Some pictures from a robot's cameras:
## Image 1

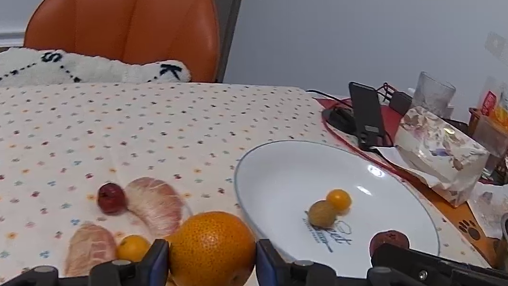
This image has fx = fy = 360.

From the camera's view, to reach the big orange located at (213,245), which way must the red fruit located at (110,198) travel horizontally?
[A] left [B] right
B
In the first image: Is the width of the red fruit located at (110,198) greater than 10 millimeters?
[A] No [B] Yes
B
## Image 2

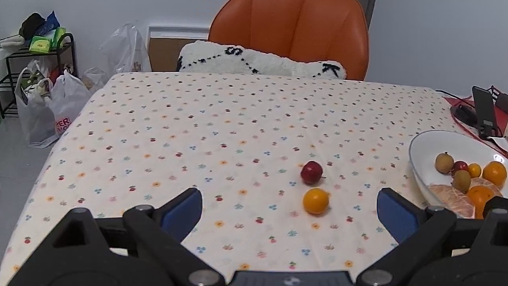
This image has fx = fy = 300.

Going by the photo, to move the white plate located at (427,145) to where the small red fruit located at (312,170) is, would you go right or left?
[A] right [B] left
B
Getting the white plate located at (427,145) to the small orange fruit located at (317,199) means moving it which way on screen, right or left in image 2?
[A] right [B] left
B
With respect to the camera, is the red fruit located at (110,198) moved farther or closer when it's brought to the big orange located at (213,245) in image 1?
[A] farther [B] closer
B
